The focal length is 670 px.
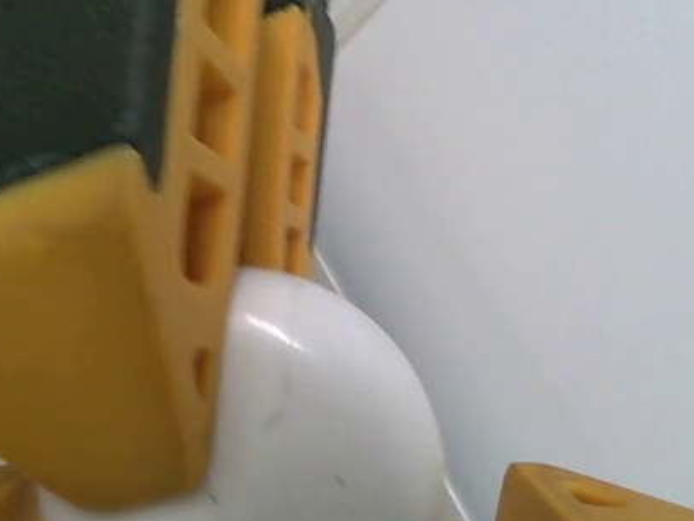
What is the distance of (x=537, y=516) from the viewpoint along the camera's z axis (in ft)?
0.281

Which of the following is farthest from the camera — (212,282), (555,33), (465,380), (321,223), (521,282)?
(321,223)

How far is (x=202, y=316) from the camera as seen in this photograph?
0.067 meters

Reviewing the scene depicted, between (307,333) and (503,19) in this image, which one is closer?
(307,333)

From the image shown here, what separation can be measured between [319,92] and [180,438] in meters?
0.064

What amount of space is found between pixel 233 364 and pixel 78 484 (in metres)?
0.021

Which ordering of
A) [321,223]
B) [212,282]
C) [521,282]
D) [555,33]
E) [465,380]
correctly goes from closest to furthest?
[212,282] < [555,33] < [521,282] < [465,380] < [321,223]

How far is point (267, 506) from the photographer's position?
0.074 m

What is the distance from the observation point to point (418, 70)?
0.707 meters

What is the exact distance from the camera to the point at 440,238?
71.0 cm

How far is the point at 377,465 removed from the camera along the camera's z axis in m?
0.077

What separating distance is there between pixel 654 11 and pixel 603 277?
0.226 metres

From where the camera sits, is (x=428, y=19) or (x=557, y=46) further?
(x=428, y=19)

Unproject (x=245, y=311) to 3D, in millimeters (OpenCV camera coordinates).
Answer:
(-12, 6, 76)

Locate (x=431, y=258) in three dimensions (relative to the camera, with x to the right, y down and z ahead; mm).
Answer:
(87, -2, 717)

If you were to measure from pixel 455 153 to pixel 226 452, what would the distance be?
0.642 meters

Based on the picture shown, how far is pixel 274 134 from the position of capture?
0.093 m

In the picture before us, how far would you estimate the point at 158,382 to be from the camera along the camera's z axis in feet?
0.201

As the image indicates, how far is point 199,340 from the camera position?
6.7 cm

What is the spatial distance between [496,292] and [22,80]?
651 millimetres

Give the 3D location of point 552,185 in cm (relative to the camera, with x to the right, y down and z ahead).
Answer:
(18.6, -6.9, 63.7)

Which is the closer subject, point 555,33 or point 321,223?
point 555,33

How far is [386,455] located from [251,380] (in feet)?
0.058
